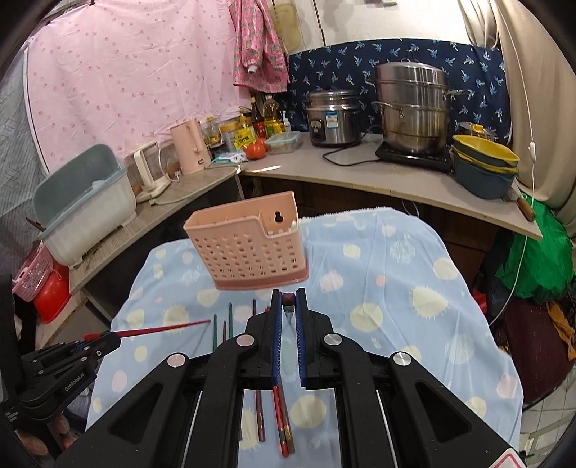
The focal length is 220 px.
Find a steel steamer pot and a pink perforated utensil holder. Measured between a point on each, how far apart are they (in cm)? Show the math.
Steel steamer pot: at (413, 93), depth ≈ 49.3 cm
Pink perforated utensil holder: at (248, 242), depth ≈ 34.5 cm
Offset in the image plane ≈ 63.7 cm
Depth offset = 49.3 − 34.5 = 14.8 cm
Total distance = √(offset in the image plane² + depth offset²) = √(63.7² + 14.8²) = 65.4 cm
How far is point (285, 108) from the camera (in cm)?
125.1
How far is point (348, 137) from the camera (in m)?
0.876
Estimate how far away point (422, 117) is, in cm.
53.3
